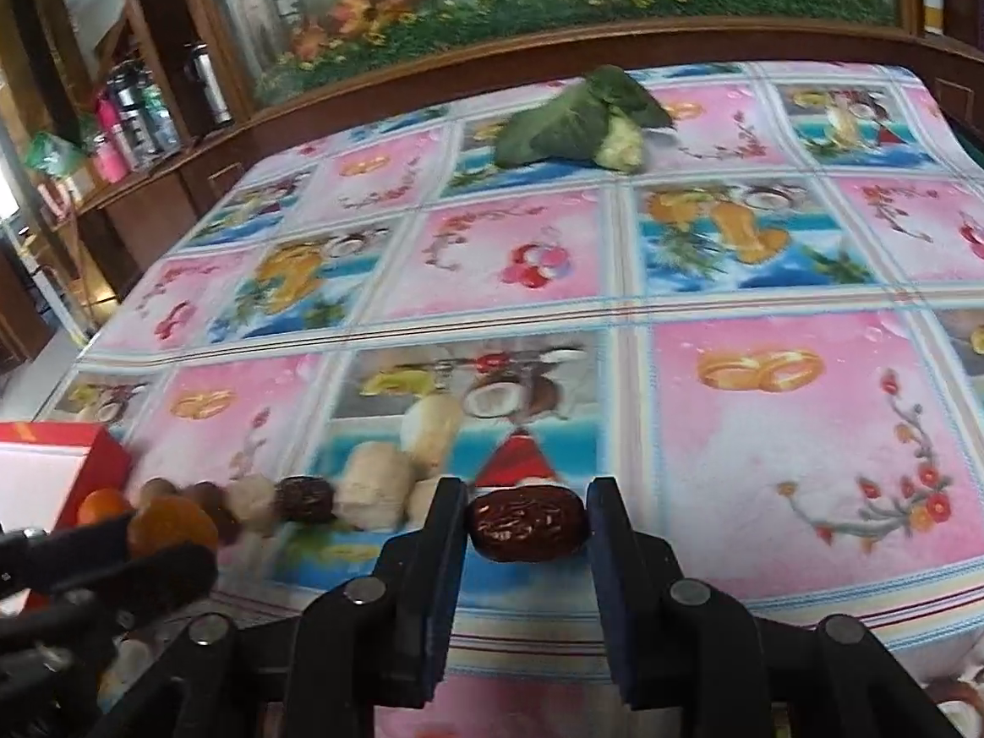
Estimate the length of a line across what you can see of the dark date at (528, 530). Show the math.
Actual size: about 1.8 cm
Opposite edges: (523, 487), (532, 561)
Size in the image = sqrt((532 - 523)^2 + (561 - 487)^2) = 75 px
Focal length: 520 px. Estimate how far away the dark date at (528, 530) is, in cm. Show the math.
Depth = focal length * actual size / size in the image = 520 * 1.8 / 75 = 12.5 cm
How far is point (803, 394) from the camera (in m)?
0.18
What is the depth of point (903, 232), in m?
0.24
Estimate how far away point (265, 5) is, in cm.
102.5
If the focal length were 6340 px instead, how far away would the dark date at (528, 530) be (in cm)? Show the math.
Depth = focal length * actual size / size in the image = 6340 * 1.8 / 75 = 152.2 cm
